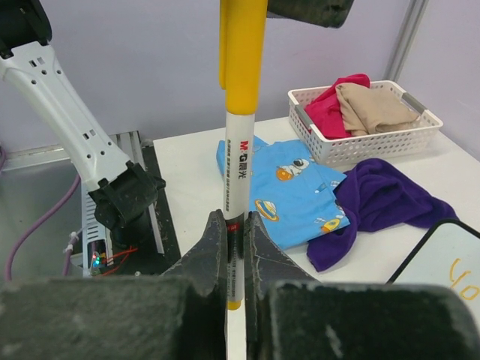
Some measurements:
- What distance is the marker seen at (238, 172) from the robot's fingertips in cm? Roughly is fine.
= 4
